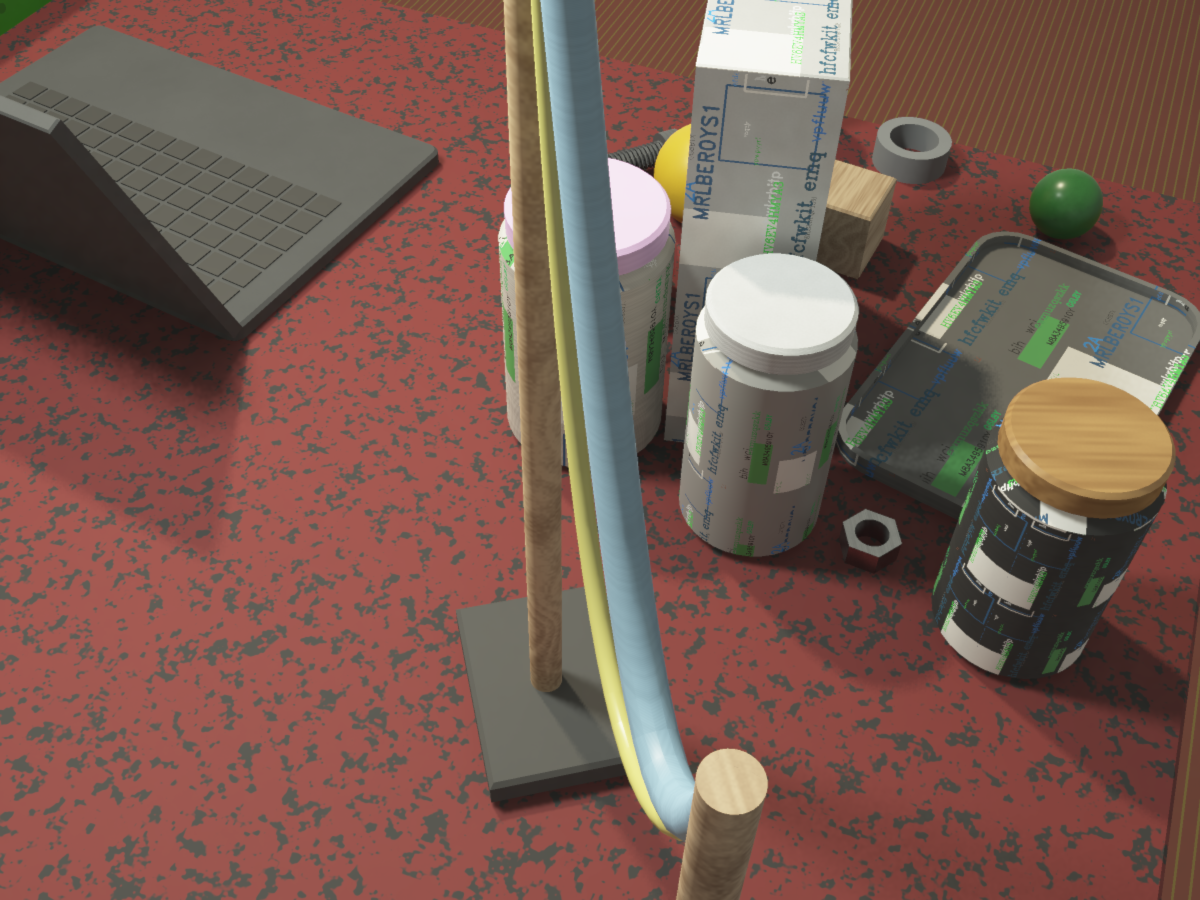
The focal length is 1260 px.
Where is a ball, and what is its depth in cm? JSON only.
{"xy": [1066, 204], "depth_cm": 75.7}
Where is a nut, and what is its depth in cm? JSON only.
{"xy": [874, 530], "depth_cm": 62.2}
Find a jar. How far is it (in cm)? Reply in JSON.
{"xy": [766, 401], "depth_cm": 53.1}
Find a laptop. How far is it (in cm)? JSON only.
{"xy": [192, 174], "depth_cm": 79.3}
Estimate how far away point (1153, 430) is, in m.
0.499
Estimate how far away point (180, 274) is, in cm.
64.2
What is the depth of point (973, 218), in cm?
80.0
